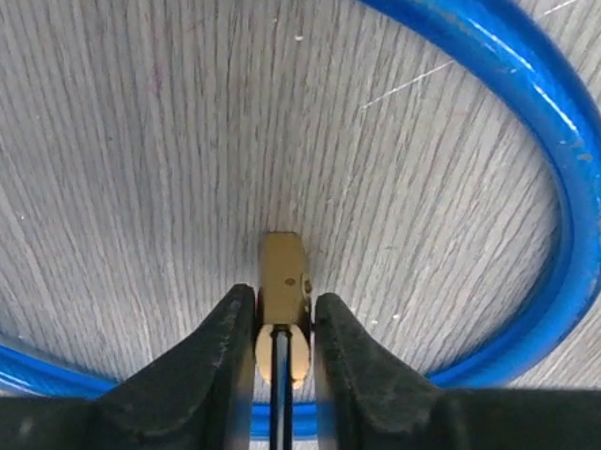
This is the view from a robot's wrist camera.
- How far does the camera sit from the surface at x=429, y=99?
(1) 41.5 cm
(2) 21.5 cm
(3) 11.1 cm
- (3)
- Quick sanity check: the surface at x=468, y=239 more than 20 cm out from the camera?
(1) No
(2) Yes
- (1)
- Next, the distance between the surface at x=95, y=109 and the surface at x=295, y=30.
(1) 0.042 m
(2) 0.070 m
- (1)
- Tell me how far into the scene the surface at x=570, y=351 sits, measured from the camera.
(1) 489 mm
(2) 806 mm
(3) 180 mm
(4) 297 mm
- (3)
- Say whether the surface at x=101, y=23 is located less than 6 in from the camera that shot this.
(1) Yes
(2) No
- (1)
